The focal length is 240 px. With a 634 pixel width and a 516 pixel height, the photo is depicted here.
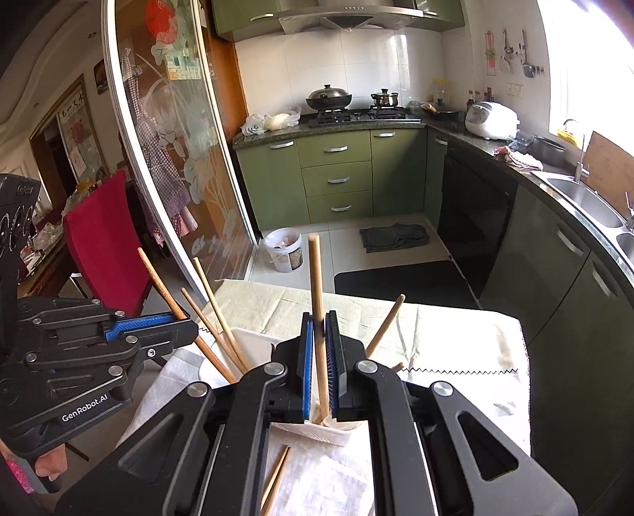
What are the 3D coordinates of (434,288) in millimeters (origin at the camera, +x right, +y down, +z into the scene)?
(677, 149, 1270)

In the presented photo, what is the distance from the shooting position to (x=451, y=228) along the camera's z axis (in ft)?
4.301

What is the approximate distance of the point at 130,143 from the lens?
530 millimetres

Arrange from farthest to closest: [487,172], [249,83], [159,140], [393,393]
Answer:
1. [249,83]
2. [487,172]
3. [159,140]
4. [393,393]

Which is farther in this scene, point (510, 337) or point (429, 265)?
point (429, 265)

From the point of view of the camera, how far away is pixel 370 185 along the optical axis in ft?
5.285

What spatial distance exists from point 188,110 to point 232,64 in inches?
37.04

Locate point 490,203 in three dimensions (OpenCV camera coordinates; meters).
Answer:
(0.773, -0.256, 0.850)

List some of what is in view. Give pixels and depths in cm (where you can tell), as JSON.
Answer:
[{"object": "curved glass door", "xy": [170, 158]}, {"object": "red chair", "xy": [102, 233]}, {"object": "holder", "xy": [253, 337], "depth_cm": 21.3}]

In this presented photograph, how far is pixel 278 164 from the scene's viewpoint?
150.1cm

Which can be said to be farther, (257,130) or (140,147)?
(257,130)

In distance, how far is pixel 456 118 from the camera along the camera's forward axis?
130.1 cm

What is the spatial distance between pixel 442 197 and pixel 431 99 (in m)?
1.046

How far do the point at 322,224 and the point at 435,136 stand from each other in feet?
3.395

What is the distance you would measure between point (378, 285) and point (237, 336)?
124.3cm

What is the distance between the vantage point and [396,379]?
73mm

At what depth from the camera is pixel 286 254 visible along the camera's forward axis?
4.894ft

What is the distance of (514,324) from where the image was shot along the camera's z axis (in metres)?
0.313
